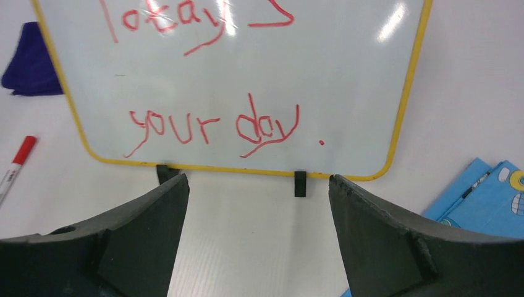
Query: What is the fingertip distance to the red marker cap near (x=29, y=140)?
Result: 15.4 in
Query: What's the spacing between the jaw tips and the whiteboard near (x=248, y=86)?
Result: 4.8 in
